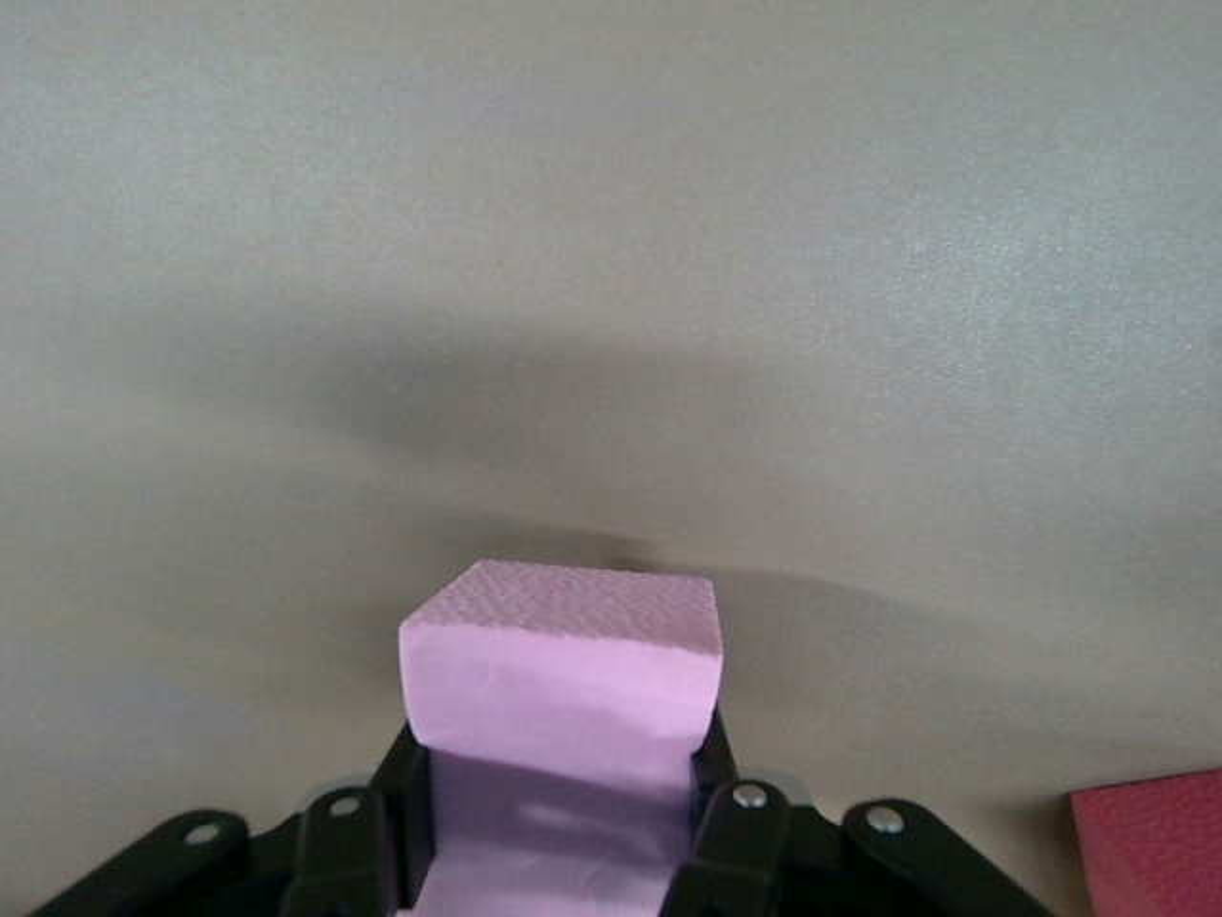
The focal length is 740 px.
Query: In the camera view, does sliding the pink block @ (1148, 835) away from the small matte pink foam cube @ (575, 673) mean moving it right or left?
Result: right
Query: Which one, the small matte pink foam cube @ (575, 673) or the pink block @ (1148, 835), is not the leftmost of the two?
Result: the pink block
Query: Rotating the picture 90 degrees counterclockwise, which would sit farther left, the pink block @ (1148, 835) or the small matte pink foam cube @ (575, 673)?
Result: the small matte pink foam cube
